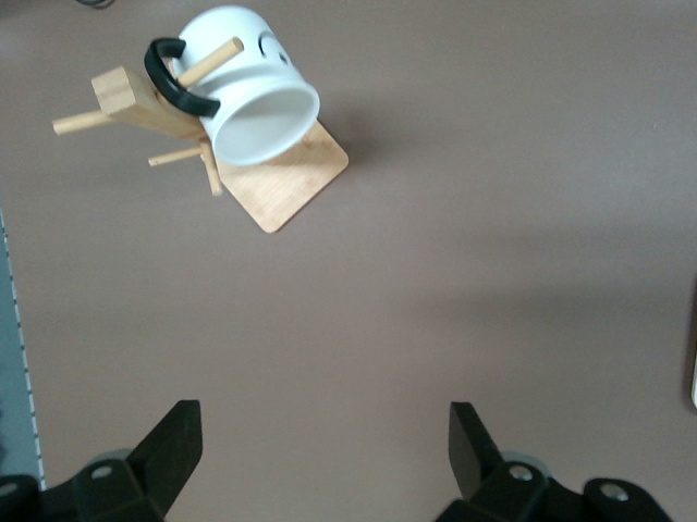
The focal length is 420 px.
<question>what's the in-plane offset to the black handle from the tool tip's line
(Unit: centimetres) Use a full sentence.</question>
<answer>To aim the arm at the black handle, jog it 12.9 centimetres left and 21.0 centimetres up.</answer>
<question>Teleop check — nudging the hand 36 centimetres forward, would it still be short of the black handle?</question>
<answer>No</answer>
